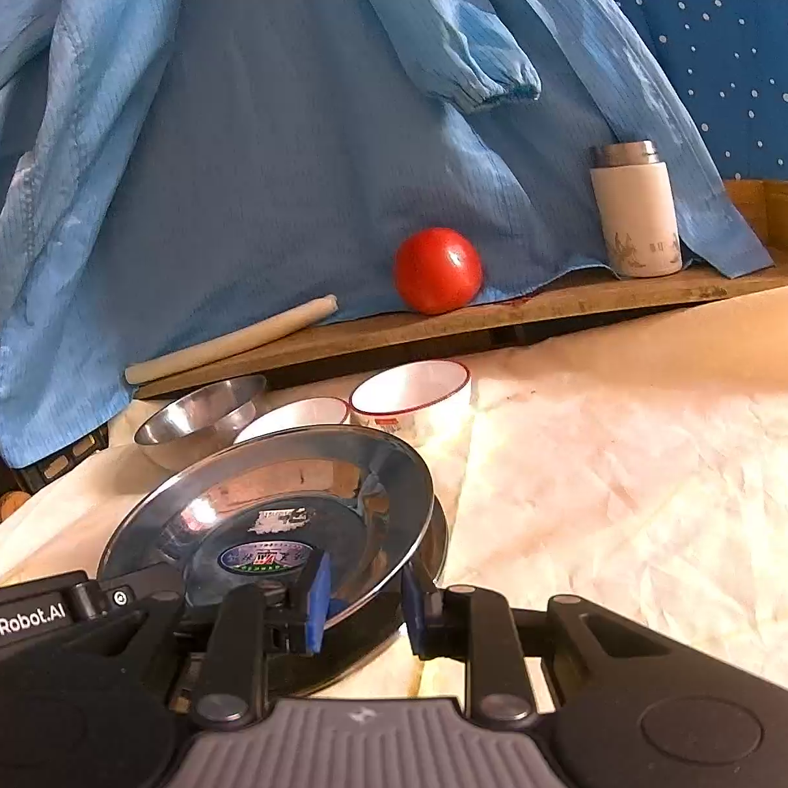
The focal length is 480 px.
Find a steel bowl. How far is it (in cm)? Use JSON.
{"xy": [175, 446], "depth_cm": 35.3}
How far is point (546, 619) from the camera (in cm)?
8.5
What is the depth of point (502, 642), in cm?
7.3
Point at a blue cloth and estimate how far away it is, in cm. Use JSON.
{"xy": [161, 179], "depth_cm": 39.7}
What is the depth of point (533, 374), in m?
0.362
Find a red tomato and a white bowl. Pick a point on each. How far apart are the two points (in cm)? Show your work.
Red tomato: pixel (439, 273), depth ≈ 34.1 cm
White bowl: pixel (312, 411), depth ≈ 36.7 cm
Offset in the image plane ≈ 14.1 cm
Depth offset = 36.7 - 34.1 = 2.6 cm
Total distance = √(offset in the image plane² + depth offset²) = √(14.1² + 2.6²) = 14.3 cm
